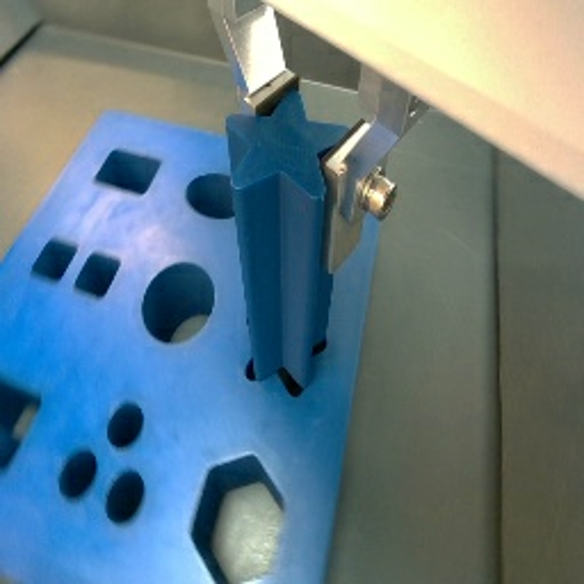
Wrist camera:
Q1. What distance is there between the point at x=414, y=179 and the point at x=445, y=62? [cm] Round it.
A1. 26

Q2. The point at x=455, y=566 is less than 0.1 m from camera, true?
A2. nope

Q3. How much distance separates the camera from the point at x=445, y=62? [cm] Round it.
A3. 7

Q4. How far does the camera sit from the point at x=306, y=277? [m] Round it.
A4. 0.13

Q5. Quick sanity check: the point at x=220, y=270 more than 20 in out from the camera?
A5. nope

